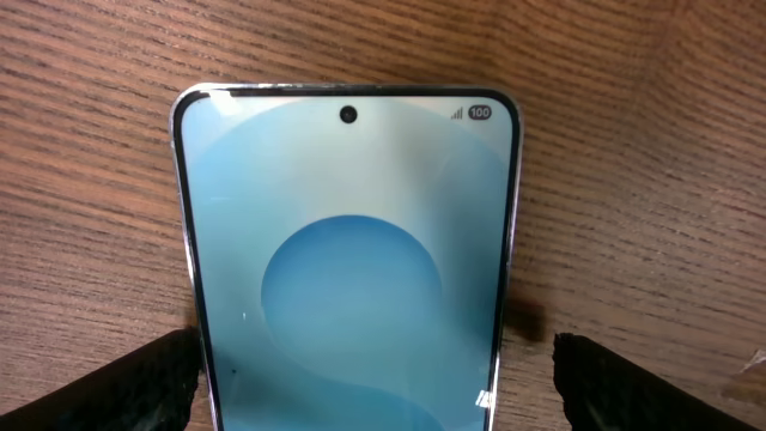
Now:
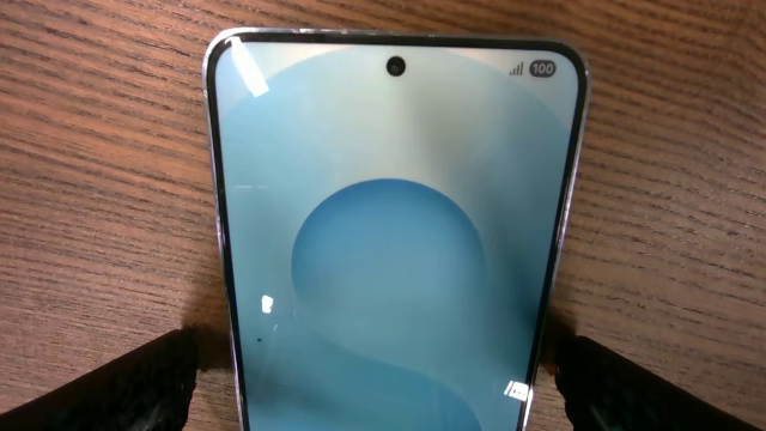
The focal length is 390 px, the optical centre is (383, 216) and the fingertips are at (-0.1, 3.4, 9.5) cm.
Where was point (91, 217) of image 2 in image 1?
[47, 248]
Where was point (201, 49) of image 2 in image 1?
[160, 93]
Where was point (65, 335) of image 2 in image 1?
[16, 366]
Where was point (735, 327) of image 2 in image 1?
[655, 343]
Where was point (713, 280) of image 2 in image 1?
[634, 301]
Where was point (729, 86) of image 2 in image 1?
[636, 132]
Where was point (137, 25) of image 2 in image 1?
[96, 69]
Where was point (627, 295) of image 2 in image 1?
[561, 315]
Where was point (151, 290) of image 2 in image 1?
[107, 319]
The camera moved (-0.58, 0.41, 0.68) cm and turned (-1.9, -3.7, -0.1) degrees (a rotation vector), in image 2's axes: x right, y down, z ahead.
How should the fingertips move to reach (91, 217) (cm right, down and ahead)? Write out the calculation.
Same point in image 1: (47, 248)
Lens distortion: small
With the camera's turn undone = (47, 248) rotated by (1.9, 3.7, 0.1) degrees = (89, 233)
Disparity in y = 233 − 217 = 16 px
Pixels from centre = 233 − 216 = 17 px
Depth = (focal length × move down − pixels from centre × move ahead) / disparity = (390 × 0.41 − 17 × 0.68) / 16 = (159.9 − 11.56) / 16 = 148.34 / 16 = 9.3 cm
Right of the camera = (x − centre x) × depth / focal length = (91 − 383) × 9.3 / 390 = -7.0 cm
Down from the camera = (y − centre y) × depth / focal length = (217 − 216) × 9.3 / 390 = 0.0 cm
From the fingertips = (right, down, depth) − fingertips = (-7.0, 0.0, 9.3) − (-0.1, 3.4, 9.5) = (-6.9, -3.4, -0.2) cm
Between the fingers? no
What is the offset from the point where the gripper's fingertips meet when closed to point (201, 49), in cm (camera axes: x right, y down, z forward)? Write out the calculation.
Same point in image 1: (160, 93)
Lens distortion: small
With the camera's turn undone = (160, 93) rotated by (1.9, 3.7, 0.1) degrees = (190, 83)
Disparity in y = 83 − 49 = 34 px
Pixels from centre = 83 − 216 = -133 px
Depth = (focal length × move down − pixels from centre × move ahead) / disparity = (390 × 0.41 − (-133) × 0.68) / 34 = (159.9 − (-90.44)) / 34 = 250.34 / 34 = 7.4 cm
Right of the camera = (x − centre x) × depth / focal length = (201 − 383) × 7.4 / 390 = -3.5 cm
Down from the camera = (y − centre y) × depth / focal length = (49 − 216) × 7.4 / 390 = -3.2 cm
From the fingertips = (right, down, depth) − fingertips = (-3.5, -3.2, 7.4) − (-0.1, 3.4, 9.5) = (-3.4, -6.6, -2.1) cm
Between the fingers? no
